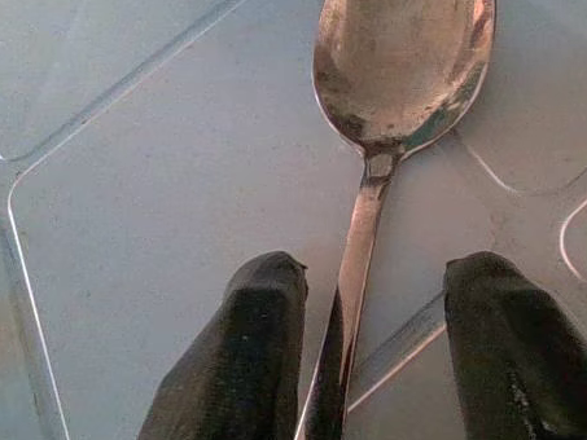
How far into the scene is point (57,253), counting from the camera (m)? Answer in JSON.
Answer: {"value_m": 0.135}
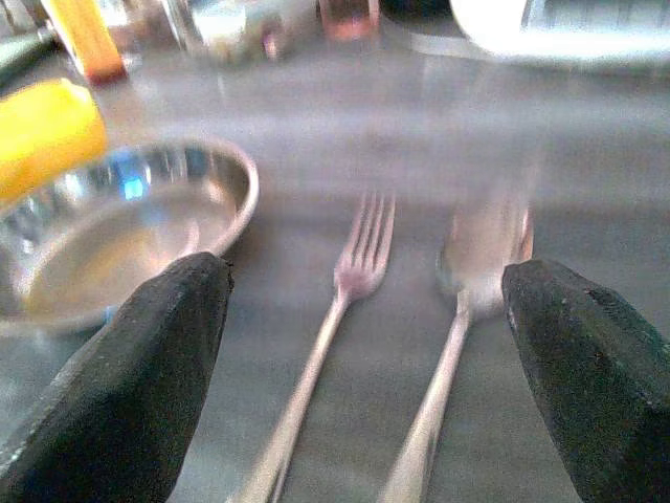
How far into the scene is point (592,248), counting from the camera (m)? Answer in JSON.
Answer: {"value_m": 0.197}
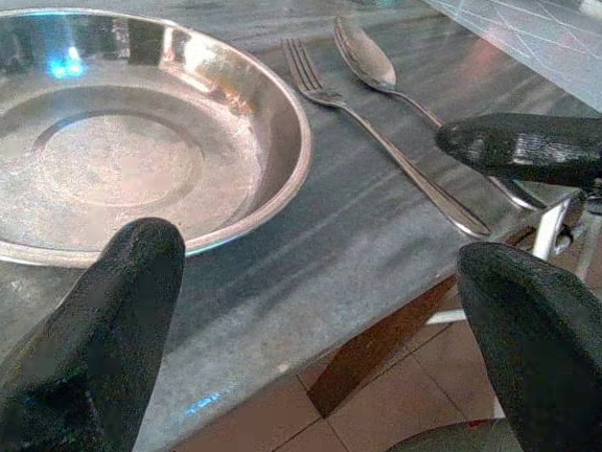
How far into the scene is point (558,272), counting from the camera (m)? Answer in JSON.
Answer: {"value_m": 0.078}
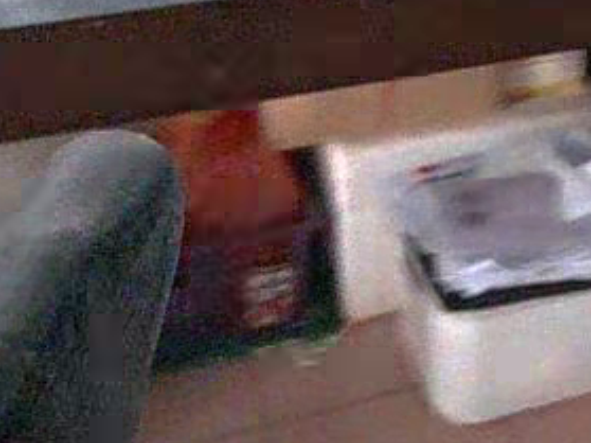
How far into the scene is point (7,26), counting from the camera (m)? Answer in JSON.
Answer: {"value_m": 0.404}
